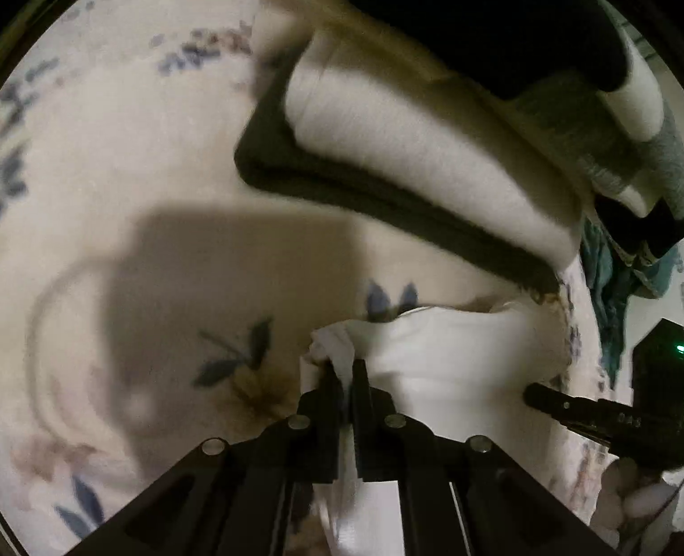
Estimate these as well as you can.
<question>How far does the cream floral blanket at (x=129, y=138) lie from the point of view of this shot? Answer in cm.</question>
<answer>11.2cm</answer>
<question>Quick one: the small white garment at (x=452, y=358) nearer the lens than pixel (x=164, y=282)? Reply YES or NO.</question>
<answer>NO</answer>
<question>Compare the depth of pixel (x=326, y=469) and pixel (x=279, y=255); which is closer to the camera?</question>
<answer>Pixel (x=326, y=469)</answer>
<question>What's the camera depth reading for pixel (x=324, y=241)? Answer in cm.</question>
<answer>14.4cm</answer>
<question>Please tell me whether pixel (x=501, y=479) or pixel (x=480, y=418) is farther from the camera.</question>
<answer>Pixel (x=480, y=418)</answer>
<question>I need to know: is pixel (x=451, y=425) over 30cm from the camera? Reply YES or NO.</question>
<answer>NO</answer>
